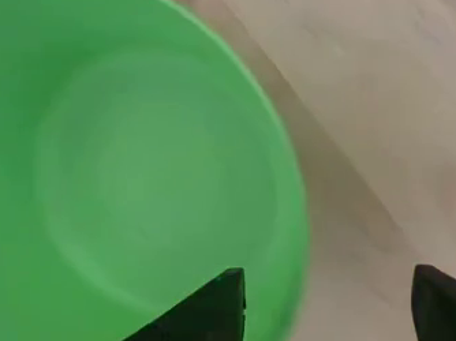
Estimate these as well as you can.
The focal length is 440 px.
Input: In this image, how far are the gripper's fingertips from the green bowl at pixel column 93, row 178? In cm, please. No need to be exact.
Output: Around 9 cm.
